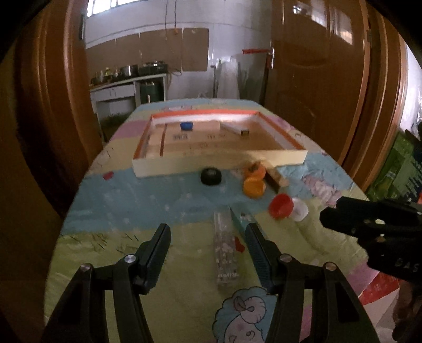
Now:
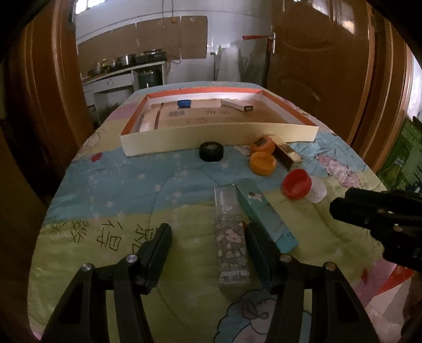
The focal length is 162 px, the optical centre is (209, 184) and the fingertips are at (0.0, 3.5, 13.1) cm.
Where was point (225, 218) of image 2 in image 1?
[221, 234]
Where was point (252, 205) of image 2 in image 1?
[243, 224]
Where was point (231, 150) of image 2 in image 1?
[228, 175]
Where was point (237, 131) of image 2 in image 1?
[233, 158]
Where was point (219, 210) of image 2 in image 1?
[217, 228]
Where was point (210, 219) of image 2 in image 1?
[210, 234]
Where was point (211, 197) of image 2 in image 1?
[211, 217]
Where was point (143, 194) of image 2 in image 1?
[155, 212]
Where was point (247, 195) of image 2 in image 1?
[239, 215]
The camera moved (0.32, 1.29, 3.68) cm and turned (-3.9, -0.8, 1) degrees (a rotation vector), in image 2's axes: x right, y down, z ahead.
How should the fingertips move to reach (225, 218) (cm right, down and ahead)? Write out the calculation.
Same point in image 1: (221, 234)
Lens distortion: small
Corrected for the turn = (221, 234) rotated by (3.9, 0.8, -1) degrees = (224, 222)
Disparity in y = 222 - 218 = 4 px, too small to triangulate
Depth ≈ 11.5 cm
Right of the camera = (x - centre x) · depth / focal length = (225 - 209) · 11.5 / 162 = 1.1 cm
Down from the camera = (y - centre y) · depth / focal length = (218 - 184) · 11.5 / 162 = 2.4 cm
Offset = (right, down, depth) - fingertips = (1.1, 2.4, 11.5) - (0.0, 3.5, 13.1) = (1.1, -1.1, -1.6) cm
If I closed now, would that point be between the fingertips? maybe
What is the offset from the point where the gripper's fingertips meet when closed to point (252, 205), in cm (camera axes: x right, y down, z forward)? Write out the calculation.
Same point in image 1: (243, 224)
Lens distortion: small
Corrected for the turn = (243, 224) rotated by (3.9, 0.8, -1) degrees = (245, 212)
Disparity in x = 245 - 252 = -7 px, too small to triangulate
Depth ≈ 13.1 cm
Right of the camera ≈ 3.6 cm
Down from the camera ≈ 1.8 cm
Offset = (right, down, depth) - fingertips = (3.6, 1.8, 13.1) - (0.0, 3.5, 13.1) = (3.6, -1.7, 0.0) cm
If I closed now, would that point be between the fingertips? maybe
